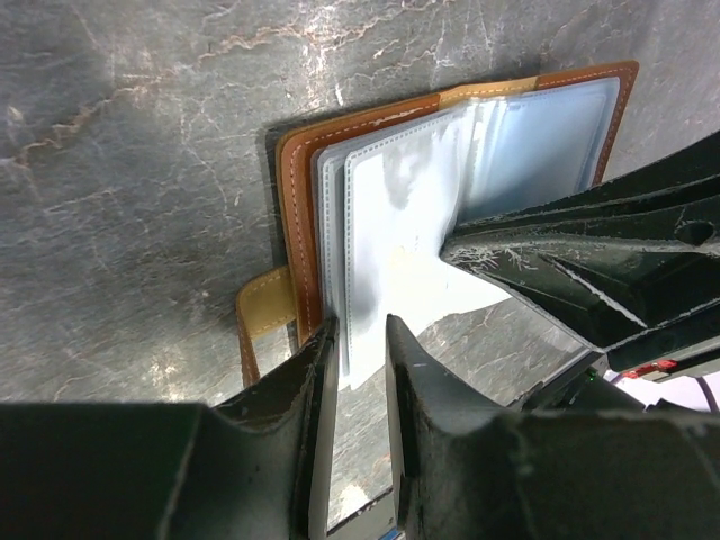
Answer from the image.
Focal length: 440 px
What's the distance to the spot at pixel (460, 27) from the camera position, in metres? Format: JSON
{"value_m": 0.133}
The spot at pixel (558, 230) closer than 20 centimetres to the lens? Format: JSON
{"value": true}
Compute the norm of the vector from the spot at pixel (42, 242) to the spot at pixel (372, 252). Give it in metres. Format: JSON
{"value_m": 0.085}
